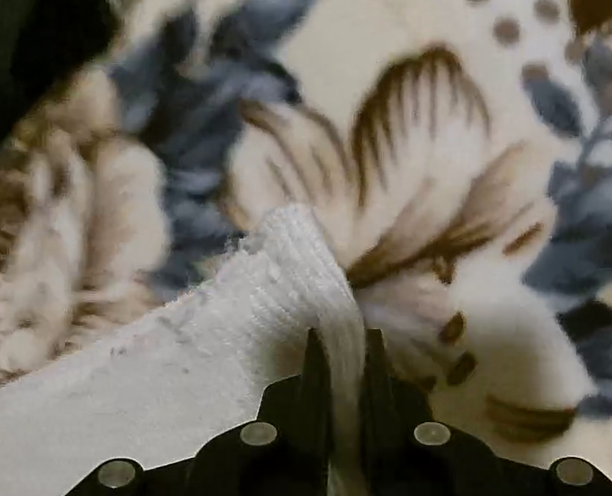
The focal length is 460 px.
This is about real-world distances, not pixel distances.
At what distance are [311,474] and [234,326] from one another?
0.113 metres

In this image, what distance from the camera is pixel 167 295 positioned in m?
0.207

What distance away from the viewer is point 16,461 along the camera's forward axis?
235 millimetres

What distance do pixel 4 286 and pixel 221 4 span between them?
216 mm

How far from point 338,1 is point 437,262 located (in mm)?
129

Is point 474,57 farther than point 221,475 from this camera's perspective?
Yes

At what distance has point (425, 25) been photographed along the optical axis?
0.179 metres

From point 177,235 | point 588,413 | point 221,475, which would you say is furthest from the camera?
point 177,235

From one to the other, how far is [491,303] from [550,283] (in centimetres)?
2.5

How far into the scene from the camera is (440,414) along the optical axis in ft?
0.554

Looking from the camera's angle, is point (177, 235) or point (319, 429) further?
point (177, 235)

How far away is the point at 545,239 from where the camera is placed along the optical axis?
161 mm

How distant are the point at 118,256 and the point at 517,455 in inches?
7.99

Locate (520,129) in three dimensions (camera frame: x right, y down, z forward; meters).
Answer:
(0.085, -0.047, 0.164)

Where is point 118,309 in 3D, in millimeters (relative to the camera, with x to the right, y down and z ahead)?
(-93, 31, 215)

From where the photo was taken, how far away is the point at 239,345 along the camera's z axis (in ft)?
0.594

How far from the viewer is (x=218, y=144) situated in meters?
0.206

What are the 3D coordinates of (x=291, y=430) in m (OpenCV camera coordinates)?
(-0.003, 0.036, 0.085)

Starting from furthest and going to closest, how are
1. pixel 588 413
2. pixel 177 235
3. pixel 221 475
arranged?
pixel 177 235, pixel 588 413, pixel 221 475

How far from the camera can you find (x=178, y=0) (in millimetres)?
225

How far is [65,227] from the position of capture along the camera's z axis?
23.3cm

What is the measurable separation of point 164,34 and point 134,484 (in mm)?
227

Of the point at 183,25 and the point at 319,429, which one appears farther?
the point at 183,25
